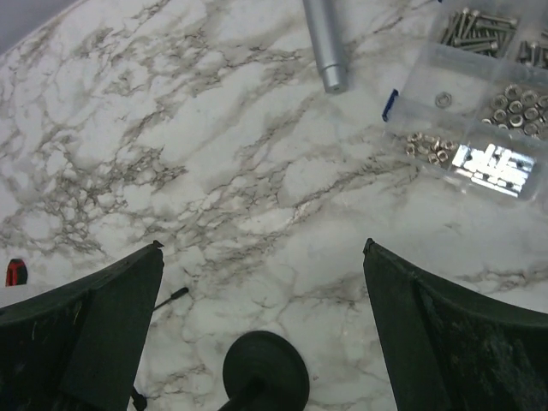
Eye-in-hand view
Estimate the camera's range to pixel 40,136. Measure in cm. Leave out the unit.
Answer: 60.1
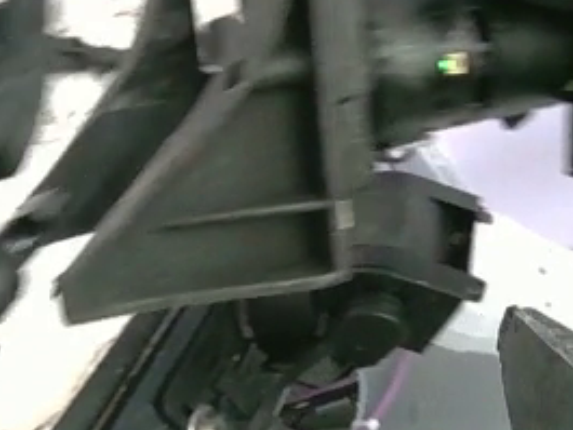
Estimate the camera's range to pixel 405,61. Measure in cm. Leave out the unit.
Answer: 26.9
